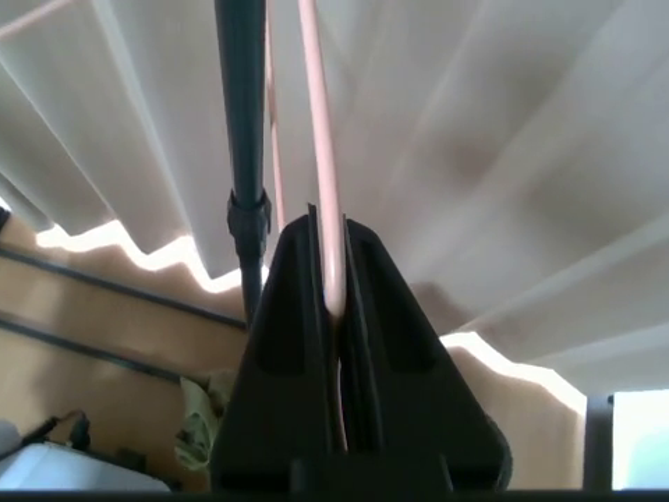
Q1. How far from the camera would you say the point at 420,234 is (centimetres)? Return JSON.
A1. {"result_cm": 75.9}

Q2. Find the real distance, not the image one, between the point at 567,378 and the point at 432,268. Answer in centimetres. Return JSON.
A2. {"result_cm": 54.2}

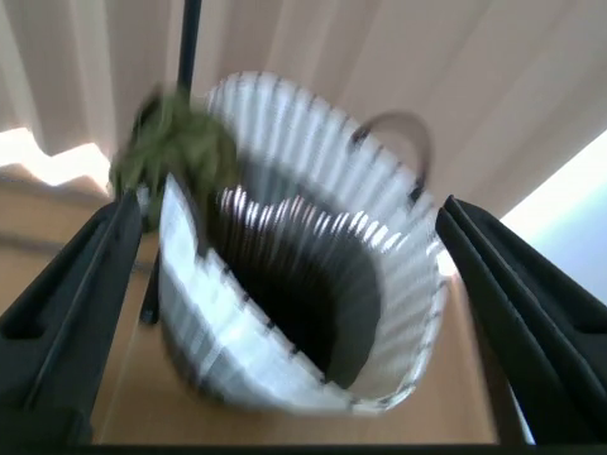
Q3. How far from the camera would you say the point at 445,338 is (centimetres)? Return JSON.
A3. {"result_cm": 106.4}

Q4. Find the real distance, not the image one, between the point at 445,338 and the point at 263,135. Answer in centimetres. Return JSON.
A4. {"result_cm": 69.1}

